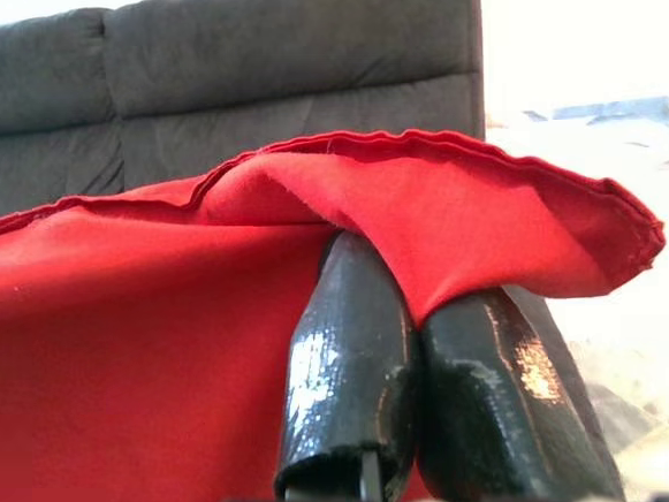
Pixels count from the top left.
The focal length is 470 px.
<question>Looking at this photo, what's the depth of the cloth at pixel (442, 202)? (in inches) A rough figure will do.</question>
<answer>Roughly 3 inches.</answer>
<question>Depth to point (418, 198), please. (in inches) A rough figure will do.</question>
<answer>3 inches or so.</answer>
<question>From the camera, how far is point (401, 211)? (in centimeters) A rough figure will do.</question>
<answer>Maybe 7 centimeters.</answer>
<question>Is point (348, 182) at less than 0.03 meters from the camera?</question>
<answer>No.</answer>
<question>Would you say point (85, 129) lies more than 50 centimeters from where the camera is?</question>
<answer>Yes.</answer>
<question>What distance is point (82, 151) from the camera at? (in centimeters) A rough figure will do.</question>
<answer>90 centimeters or so.</answer>
